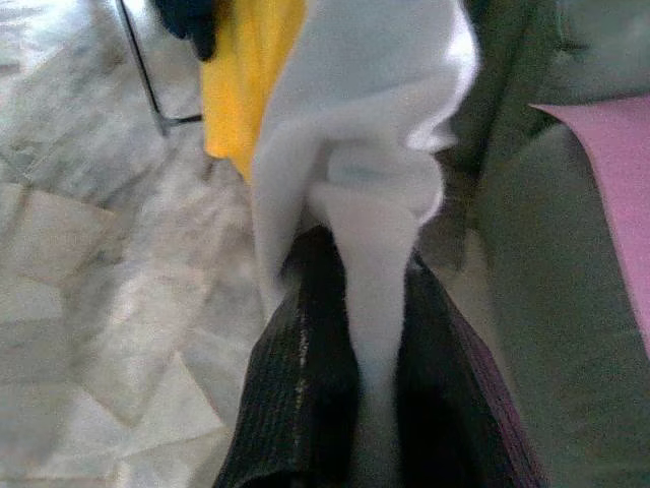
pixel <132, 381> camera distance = 76.2cm
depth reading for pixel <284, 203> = 8.5cm
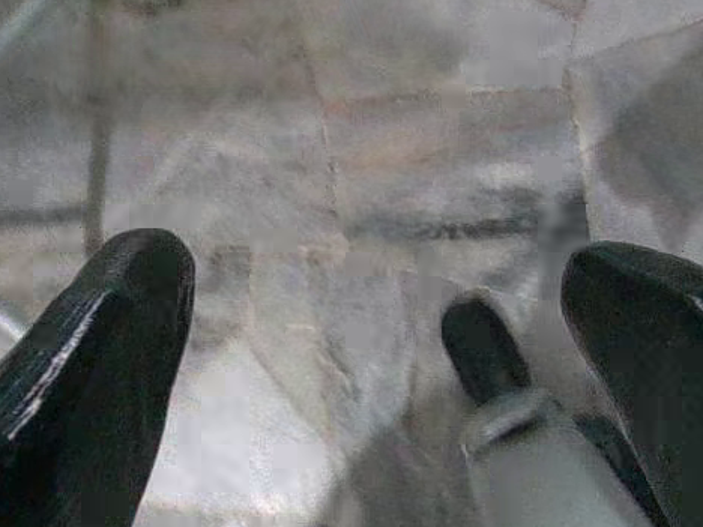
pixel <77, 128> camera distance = 73.2cm
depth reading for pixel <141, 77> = 71.8cm
